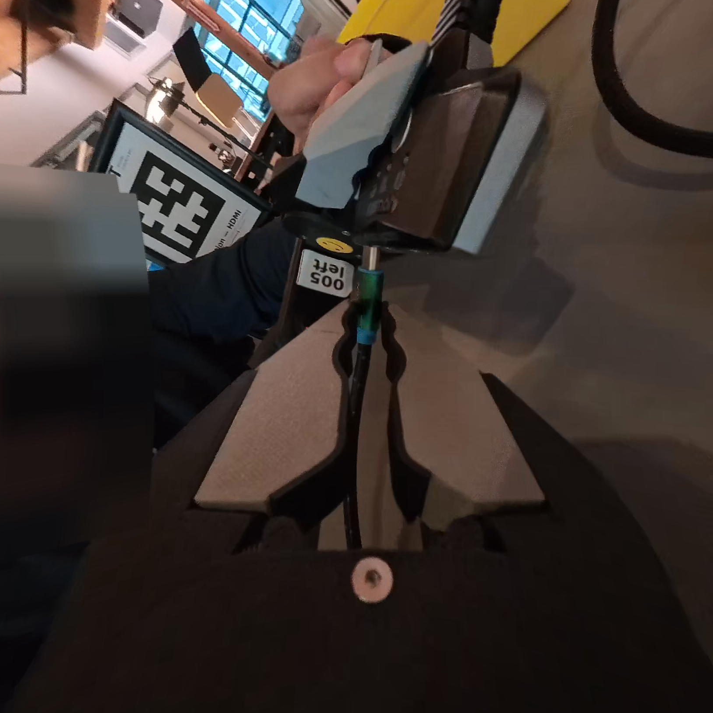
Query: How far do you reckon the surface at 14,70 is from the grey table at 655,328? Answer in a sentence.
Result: I'd say 571.9 centimetres.
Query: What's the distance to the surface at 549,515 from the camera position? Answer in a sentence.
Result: The surface at 549,515 sits about 6.3 centimetres away.
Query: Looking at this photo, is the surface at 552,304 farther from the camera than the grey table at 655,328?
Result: Yes.
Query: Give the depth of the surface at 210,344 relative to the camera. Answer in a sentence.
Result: The surface at 210,344 sits about 50.8 centimetres away.
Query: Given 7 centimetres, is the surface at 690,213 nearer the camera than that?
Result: No.
